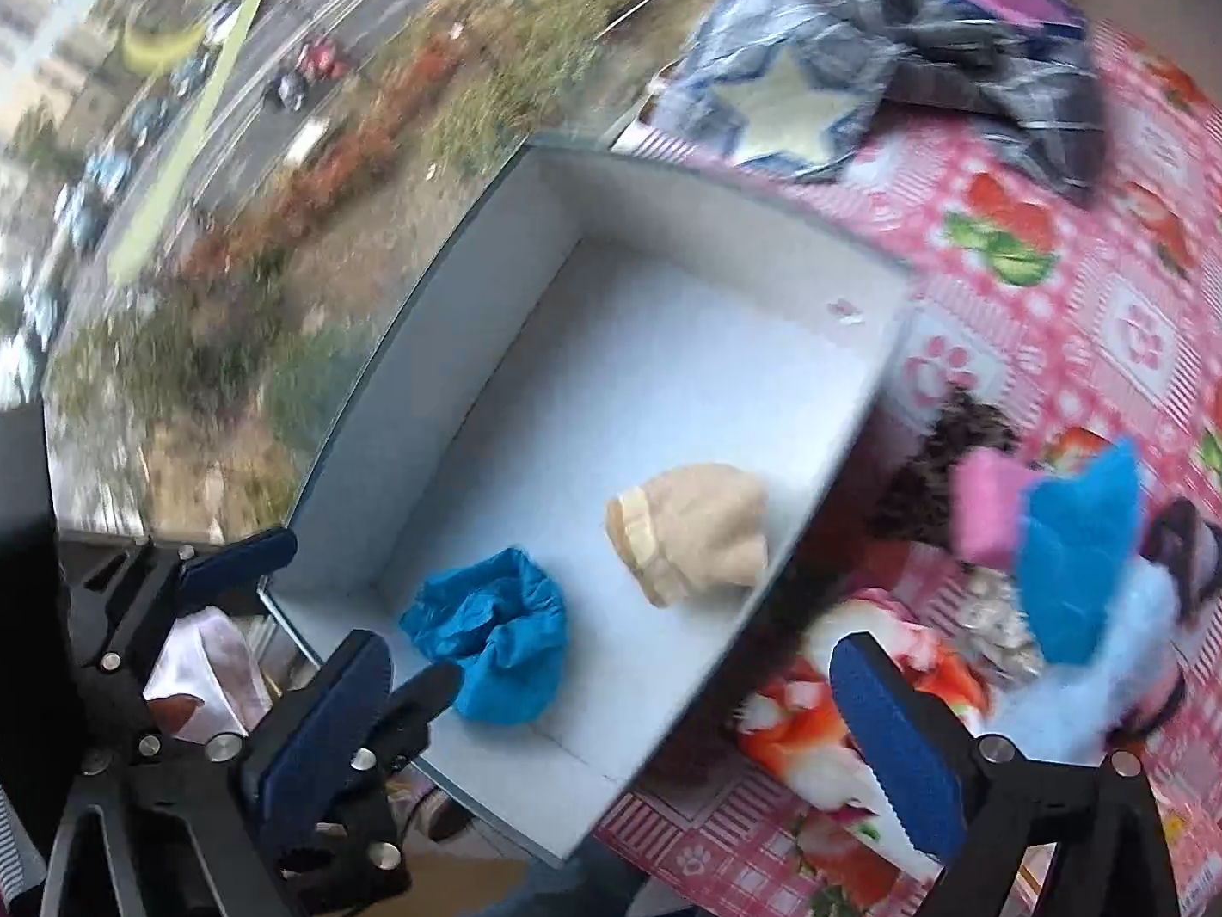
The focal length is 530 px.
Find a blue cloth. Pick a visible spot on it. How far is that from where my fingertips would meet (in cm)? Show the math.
Where the fingertips would meet: at (613, 628), depth ≈ 12.9 cm
Blue cloth: at (496, 614), depth ≈ 25.8 cm
Ahead = object depth − fingertip depth = 25.8 − 12.9 = 12.9 cm
Right of the fingertips ≈ -5.8 cm
Down from the fingertips ≈ 3.0 cm
Total distance = √(ahead² + right² + down²) = √(12.9² + (-5.8)² + 3.0²) = 14.5 cm
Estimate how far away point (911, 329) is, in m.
0.257
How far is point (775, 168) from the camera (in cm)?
28.9
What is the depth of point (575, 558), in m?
0.289
